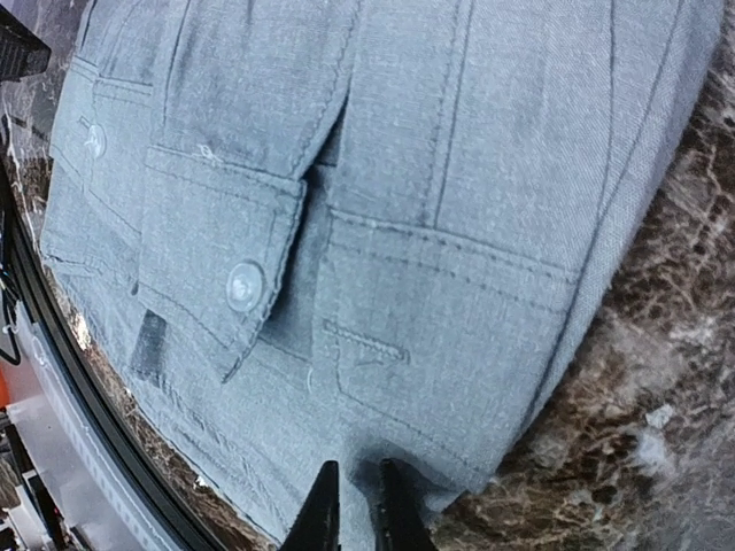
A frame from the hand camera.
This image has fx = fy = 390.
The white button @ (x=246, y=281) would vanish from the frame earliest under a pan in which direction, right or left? right
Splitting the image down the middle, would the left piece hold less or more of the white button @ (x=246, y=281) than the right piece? more
